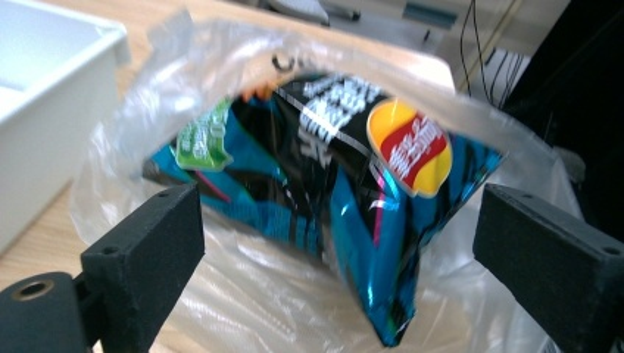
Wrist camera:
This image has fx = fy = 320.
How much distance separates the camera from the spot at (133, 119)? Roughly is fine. 19 centimeters.
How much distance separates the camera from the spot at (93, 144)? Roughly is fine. 18 centimeters.
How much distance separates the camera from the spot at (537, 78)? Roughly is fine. 113 centimeters.
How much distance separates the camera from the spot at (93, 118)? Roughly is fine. 23 centimeters.
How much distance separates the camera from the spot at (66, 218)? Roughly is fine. 21 centimeters.
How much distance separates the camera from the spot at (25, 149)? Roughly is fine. 18 centimeters.
